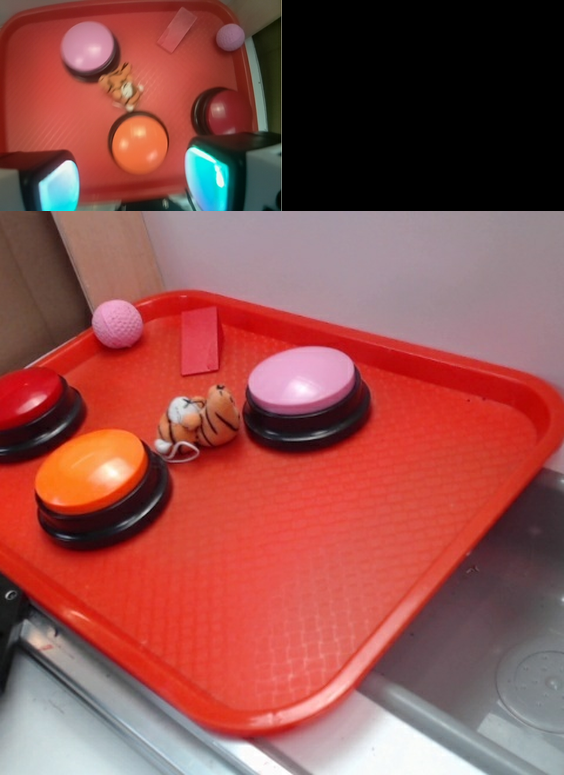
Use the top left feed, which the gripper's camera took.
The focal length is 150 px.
(1) how far is point (x=202, y=79) from the small orange plush tiger at (x=120, y=85) in real life
Give it in m. Tell me briefly.
Solution: About 0.132 m, straight-line.
(2) how far is the orange button at (x=139, y=143) from point (x=81, y=173) in real life
Give it in m. Tell me briefly.
Solution: About 0.100 m, straight-line.
(3) how far is point (x=46, y=146) from point (x=213, y=33) in real life
Give it in m. Tell me briefly.
Solution: About 0.324 m, straight-line.
(4) how far is point (x=202, y=20) from point (x=17, y=144) in real life
Give it in m. Tell me briefly.
Solution: About 0.357 m, straight-line.
(5) i need the depth for the small orange plush tiger at (x=120, y=85)
Give it in m. Tell me briefly.
Solution: About 0.193 m.
(6) Depth estimate for point (x=202, y=20), please. Give it in m. Tell me briefly.
Solution: About 0.238 m.
(7) How far does point (x=202, y=79) lie from the point of view of this shot? Give it in m. Tell me briefly.
Solution: Around 0.229 m.
(8) Would you say the orange button at (x=139, y=143) is behind point (x=254, y=47), depth-wise, from the camera's view?
Solution: no
